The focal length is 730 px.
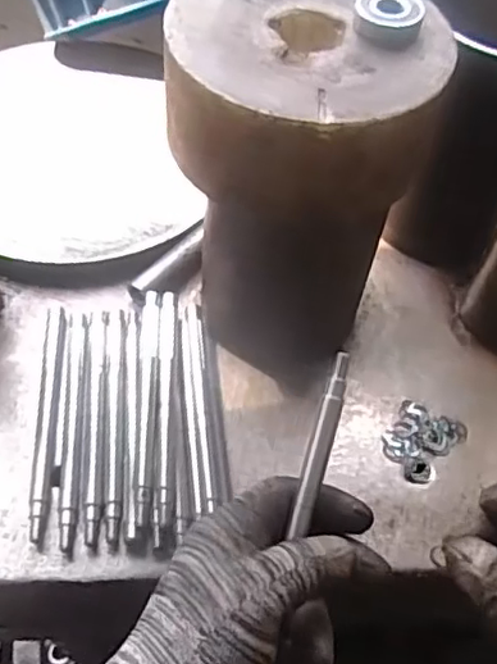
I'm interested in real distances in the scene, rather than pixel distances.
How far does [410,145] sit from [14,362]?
29.7 cm

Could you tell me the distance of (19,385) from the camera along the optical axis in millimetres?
488

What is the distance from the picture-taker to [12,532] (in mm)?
431

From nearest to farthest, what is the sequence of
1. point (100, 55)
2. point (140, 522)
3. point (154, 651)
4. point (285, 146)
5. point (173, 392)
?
1. point (154, 651)
2. point (285, 146)
3. point (140, 522)
4. point (173, 392)
5. point (100, 55)

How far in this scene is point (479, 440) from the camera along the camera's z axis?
48.7 centimetres

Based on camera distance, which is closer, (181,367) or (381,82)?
(381,82)

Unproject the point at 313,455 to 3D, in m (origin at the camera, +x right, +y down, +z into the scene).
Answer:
(0.032, 0.061, 0.365)

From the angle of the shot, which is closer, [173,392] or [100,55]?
[173,392]

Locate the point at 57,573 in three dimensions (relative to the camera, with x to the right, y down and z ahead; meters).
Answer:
(-0.109, 0.137, 0.420)

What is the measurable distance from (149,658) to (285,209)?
0.22m

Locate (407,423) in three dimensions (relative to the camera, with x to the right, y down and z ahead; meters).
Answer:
(0.106, 0.061, 0.487)

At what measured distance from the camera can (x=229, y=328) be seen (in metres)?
0.51

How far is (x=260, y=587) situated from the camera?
309 millimetres

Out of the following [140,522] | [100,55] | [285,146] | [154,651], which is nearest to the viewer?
[154,651]

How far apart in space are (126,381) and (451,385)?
0.733 ft

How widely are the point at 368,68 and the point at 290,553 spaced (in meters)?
0.23

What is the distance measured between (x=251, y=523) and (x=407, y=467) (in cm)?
15.4

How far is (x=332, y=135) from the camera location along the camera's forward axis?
33.3cm

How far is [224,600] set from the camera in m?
0.30

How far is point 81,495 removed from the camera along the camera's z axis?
1.434 ft

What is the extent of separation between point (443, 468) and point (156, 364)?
19.7 centimetres

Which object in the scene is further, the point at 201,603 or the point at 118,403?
the point at 118,403

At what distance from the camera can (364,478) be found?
0.46 meters
